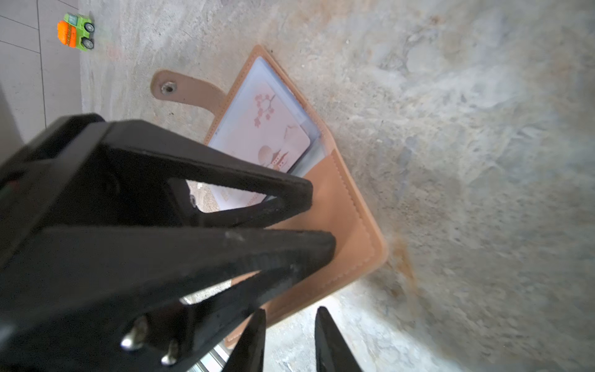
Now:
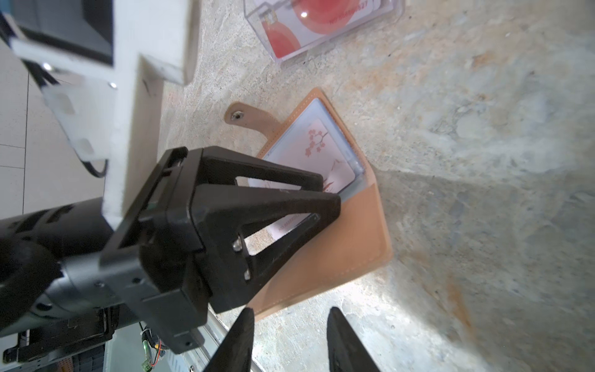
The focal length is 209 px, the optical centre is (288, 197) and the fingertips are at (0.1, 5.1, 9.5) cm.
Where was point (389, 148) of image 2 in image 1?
[338, 92]
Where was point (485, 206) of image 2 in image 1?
[433, 150]
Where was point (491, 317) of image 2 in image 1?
[433, 268]
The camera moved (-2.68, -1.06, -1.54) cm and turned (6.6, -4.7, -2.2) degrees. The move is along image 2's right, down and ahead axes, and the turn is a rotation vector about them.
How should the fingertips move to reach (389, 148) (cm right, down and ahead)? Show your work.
In image 1: (338, 92)
Lens distortion: small
Corrected for the turn = (338, 92) rotated by (-6.6, 4.7, 2.2) degrees = (357, 121)
Disparity in x = 357 - 389 = -32 px
Pixels from centre = 357 - 288 = 69 px
Depth = (focal length * move right - pixels from centre * move ahead) / disparity = (209 * (-2.68) - 69 * (-1.54)) / (-32) = (-560.12 - (-106.26)) / (-32) = -453.86 / (-32) = 14.2 cm
Right of the camera ≈ 6.9 cm
Down from the camera ≈ -3.1 cm
From the fingertips = (right, down, depth) - fingertips = (6.9, -3.1, 14.2) - (0.1, 5.1, 9.5) = (6.8, -8.2, 4.7) cm
Would the fingertips close on that exact spot? no
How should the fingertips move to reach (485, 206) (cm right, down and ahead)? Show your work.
In image 1: (433, 150)
Lens distortion: small
Corrected for the turn = (433, 150) rotated by (-6.6, 4.7, 2.2) degrees = (458, 179)
Disparity in x = 458 - 485 = -27 px
Pixels from centre = 458 - 288 = 170 px
Depth = (focal length * move right - pixels from centre * move ahead) / disparity = (209 * (-2.68) - 170 * (-1.54)) / (-27) = (-560.12 - (-261.8)) / (-27) = -298.32 / (-27) = 11.0 cm
Right of the camera = (x - centre x) * depth / focal length = (485 - 288) * 11.0 / 209 = 10.4 cm
Down from the camera = (y - centre y) * depth / focal length = (206 - 197) * 11.0 / 209 = 0.5 cm
From the fingertips = (right, down, depth) - fingertips = (10.4, 0.5, 11.0) - (0.1, 5.1, 9.5) = (10.3, -4.6, 1.5) cm
Would the fingertips close on that exact spot? no
